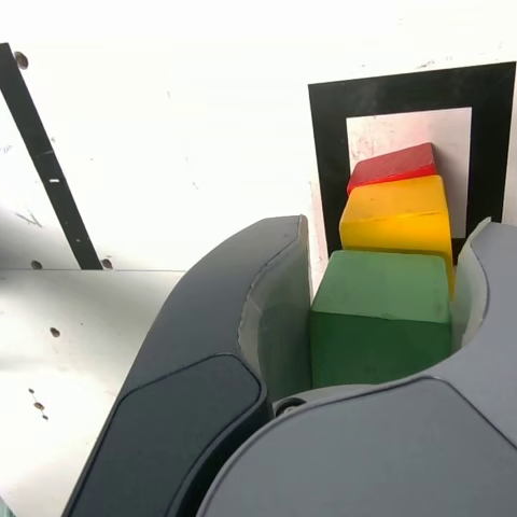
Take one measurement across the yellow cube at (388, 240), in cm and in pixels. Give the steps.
Actual span: about 3.9 cm
Opposite edges: (343, 245), (449, 234)
Apparent span = sqrt((449 - 343)^2 + (245 - 234)^2) = 107 px
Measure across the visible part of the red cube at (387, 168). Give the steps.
Actual span: about 3.9 cm
Opposite edges: (351, 177), (433, 158)
Apparent span = sqrt((433 - 351)^2 + (177 - 158)^2) = 84 px
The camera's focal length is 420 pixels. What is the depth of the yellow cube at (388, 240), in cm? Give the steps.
Distance from the camera = focal length * actual span / apparent span = 420 * 3.9 / 107 = 15.3 cm
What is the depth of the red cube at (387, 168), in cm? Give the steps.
Distance from the camera = focal length * actual span / apparent span = 420 * 3.9 / 84 = 19.5 cm
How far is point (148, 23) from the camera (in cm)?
21.7
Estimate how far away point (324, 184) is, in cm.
23.8
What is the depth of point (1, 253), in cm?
32.4
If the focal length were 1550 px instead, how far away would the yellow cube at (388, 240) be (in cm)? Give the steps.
Distance from the camera = focal length * actual span / apparent span = 1550 * 3.9 / 107 = 56.5 cm
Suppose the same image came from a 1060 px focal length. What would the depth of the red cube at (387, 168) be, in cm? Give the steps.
Distance from the camera = focal length * actual span / apparent span = 1060 * 3.9 / 84 = 49.2 cm
